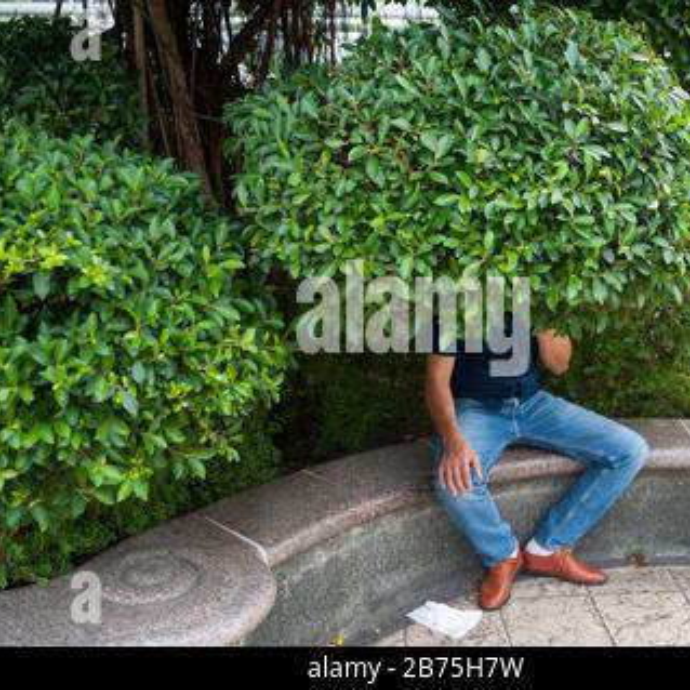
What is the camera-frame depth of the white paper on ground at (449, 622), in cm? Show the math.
Opposite edges: (408, 613), (477, 626)
Actual size parallel to the image plane ≈ 24.1 cm
Apparent size = √((477 - 408)² + (626 - 613)²) = 70 px
Focal length ≈ 960 px
Depth = focal length × actual size / apparent size = 960 × 24.1 / 70 = 330.5 cm
